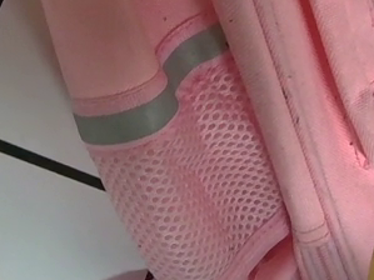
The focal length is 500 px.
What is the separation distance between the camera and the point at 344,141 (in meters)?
0.16

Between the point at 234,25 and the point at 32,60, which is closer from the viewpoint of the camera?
the point at 234,25

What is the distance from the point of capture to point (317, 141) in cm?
15.6

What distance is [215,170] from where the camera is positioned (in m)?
0.15

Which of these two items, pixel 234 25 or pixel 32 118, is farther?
pixel 32 118

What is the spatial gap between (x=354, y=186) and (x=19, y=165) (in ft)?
0.37

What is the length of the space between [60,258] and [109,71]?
0.273ft

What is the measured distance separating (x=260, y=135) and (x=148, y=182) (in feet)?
0.12

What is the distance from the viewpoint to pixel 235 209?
0.16m

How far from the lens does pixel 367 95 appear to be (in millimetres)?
154

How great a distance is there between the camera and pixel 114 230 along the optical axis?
19.4 centimetres

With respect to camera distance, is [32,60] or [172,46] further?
[32,60]

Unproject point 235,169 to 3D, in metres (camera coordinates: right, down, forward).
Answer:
(0.015, 0.009, 0.155)

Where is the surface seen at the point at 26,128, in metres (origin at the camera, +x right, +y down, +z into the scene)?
(-0.055, -0.004, 0.169)

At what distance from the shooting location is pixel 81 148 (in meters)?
0.18

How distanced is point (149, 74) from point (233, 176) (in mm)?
46

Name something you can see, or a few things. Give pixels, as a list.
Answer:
- mesh side pocket [197, 180]

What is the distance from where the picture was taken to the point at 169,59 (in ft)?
0.45
